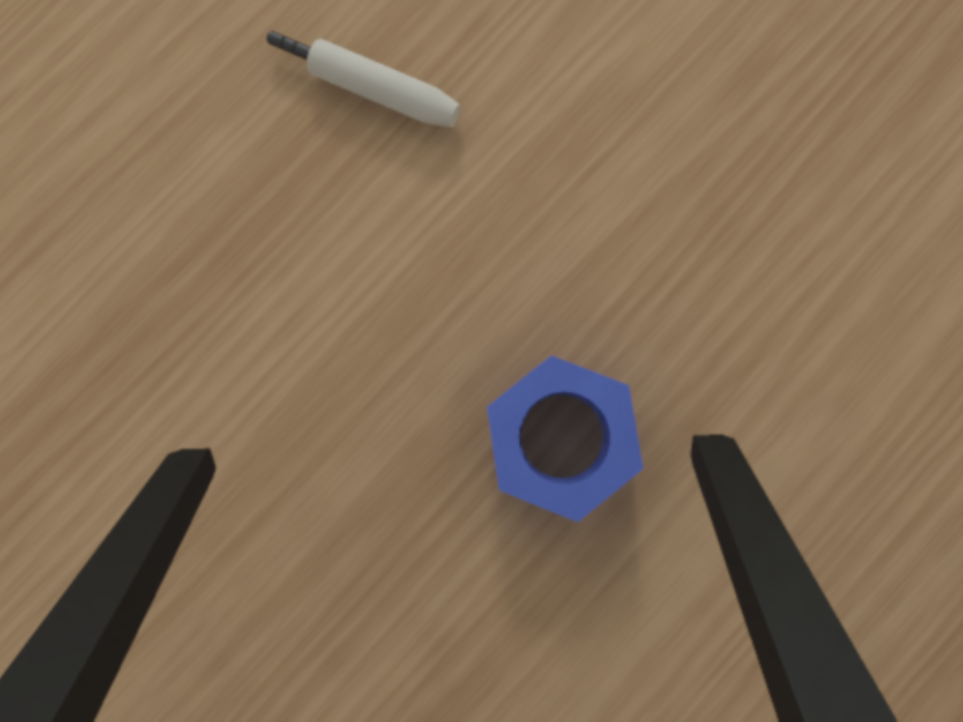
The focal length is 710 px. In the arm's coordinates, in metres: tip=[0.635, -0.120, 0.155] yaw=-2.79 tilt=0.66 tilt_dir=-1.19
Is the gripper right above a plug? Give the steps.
Plug: at (372, 81)
Spot straight below the gripper: (482, 441)
Error right in the picture ≈ -0.025 m
Error up in the picture ≈ 0.090 m
Picture right, in the arm's axes = (cos(yaw), sin(yaw)) = (cos(-2.79), sin(-2.79)) = (-0.939, -0.344)
Picture up, in the arm's axes = (-sin(yaw), cos(yaw)) = (0.344, -0.939)
Move = error right × picture right + error up × picture up = -0.025 × (-0.939, -0.344) + 0.090 × (0.344, -0.939) = (0.054, -0.076) m
New position = tip + move = (0.635, -0.120) + (0.054, -0.076) = (0.689, -0.196) m
Length of the move = √(0.054² + (-0.076)²) = 0.093 m
Lined up (within 0.02 m)? 0.093 ≥ 0.02, so no
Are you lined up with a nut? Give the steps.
Nut: at (614, 439)
Spot straight below the gripper: (482, 441)
Error right in the picture ≈ 0.030 m
Error up in the picture ≈ 0.000 m
Picture right, in the arm's axes = (cos(yaw), sin(yaw)) = (cos(-2.79), sin(-2.79)) = (-0.939, -0.344)
Picture up, in the arm's axes = (-sin(yaw), cos(yaw)) = (0.344, -0.939)
Move = error right × picture right + error up × picture up = 0.030 × (-0.939, -0.344) + 0.000 × (0.344, -0.939) = (-0.028, -0.010) m
New position = tip + move = (0.635, -0.120) + (-0.028, -0.010) = (0.607, -0.130) m
Length of the move = √((-0.028)² + (-0.010)²) = 0.030 m
Lined up (within 0.02 m)? 0.030 ≥ 0.02, so no
